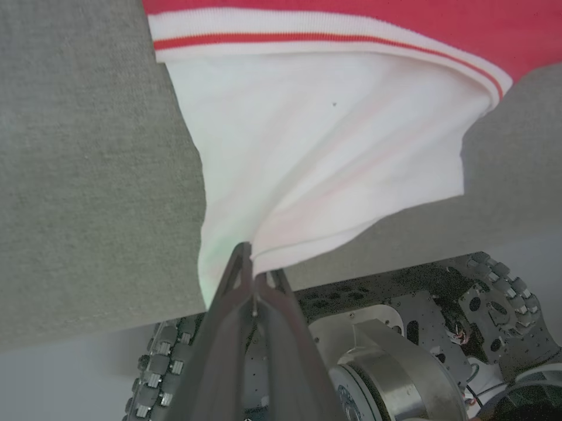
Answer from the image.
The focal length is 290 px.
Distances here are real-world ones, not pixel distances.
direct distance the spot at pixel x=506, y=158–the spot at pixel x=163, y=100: 22cm
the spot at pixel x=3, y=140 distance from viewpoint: 12cm
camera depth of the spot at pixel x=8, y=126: 12cm
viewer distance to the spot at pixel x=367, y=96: 15cm
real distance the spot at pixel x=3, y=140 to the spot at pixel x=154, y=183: 7cm
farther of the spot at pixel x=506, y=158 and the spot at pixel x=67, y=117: the spot at pixel x=506, y=158
